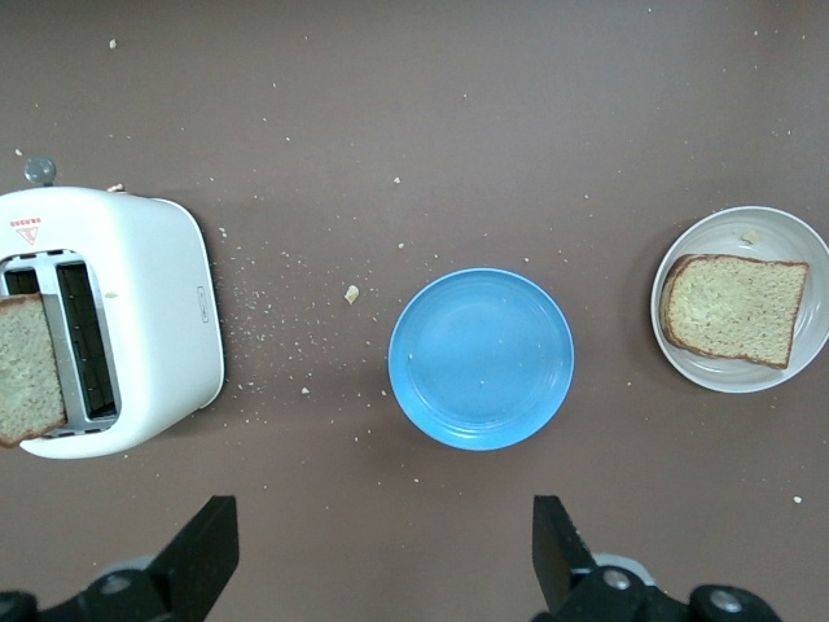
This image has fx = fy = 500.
Question: if the hand moves 30 centimeters straight ahead, does it still fall short of the blue plate at x=482, y=355
Write 1 for yes and 0 for no.
Answer: 1

Question: Is the toaster at x=117, y=264 less than 77 centimeters away from the gripper tips or not? Write 1 for yes and 0 for no.
Answer: 1

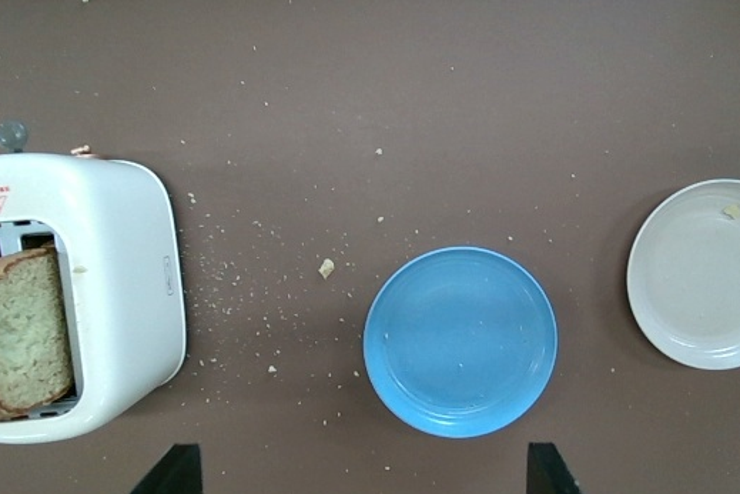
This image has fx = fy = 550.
Question: if the hand moves 10 centimeters straight ahead, does it still fall short of the toaster at x=103, y=210
Write 1 for yes and 0 for no.
Answer: 1

Question: Is the blue plate at x=461, y=331 less than 90 centimeters away from the gripper tips or not? Write 1 for yes and 0 for no.
Answer: 1

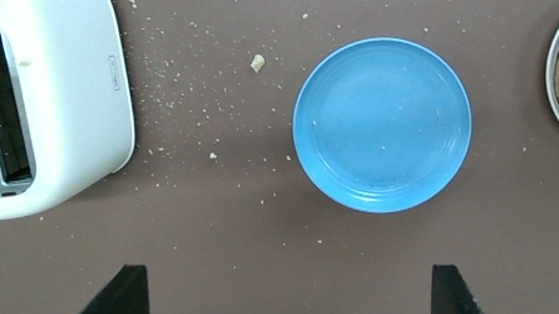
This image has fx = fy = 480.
Question: if the hand moves 20 centimeters straight ahead, does it still fall short of the blue plate at x=383, y=118
Write 1 for yes and 0 for no.
Answer: 1

Question: Is the toaster at x=29, y=32 less than 20 centimeters away from the gripper tips or not? Write 1 for yes and 0 for no.
Answer: 0

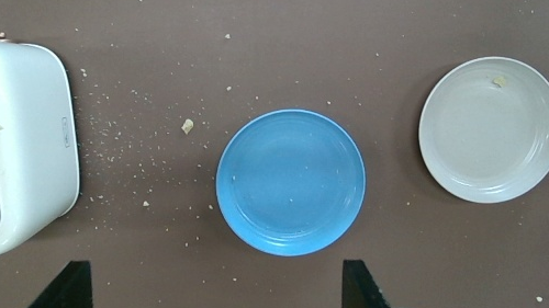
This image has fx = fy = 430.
Question: if the hand moves 60 centimeters straight ahead, does it still fall short of the toaster at x=15, y=82
Write 1 for yes and 0 for no.
Answer: 0

Question: Is the blue plate at x=291, y=175 less than 82 centimeters away from the gripper tips or not? Write 1 for yes and 0 for no.
Answer: 1

